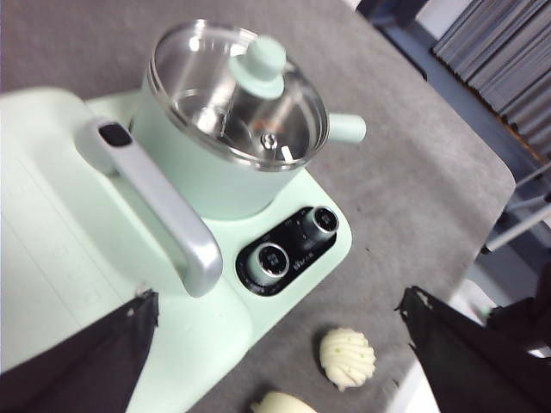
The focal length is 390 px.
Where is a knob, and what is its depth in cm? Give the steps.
Location: (269, 260)
Edges: (252, 279), (282, 249)
Apparent size = √((282 − 252)² + (279 − 249)²) = 42 px
Real size ≈ 3.6 cm
Depth = focal length × real size ÷ apparent size = 390 × 3.6 ÷ 42 = 33.4 cm
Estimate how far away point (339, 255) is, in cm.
40.1
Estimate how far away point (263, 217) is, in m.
0.38
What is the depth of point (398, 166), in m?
0.65
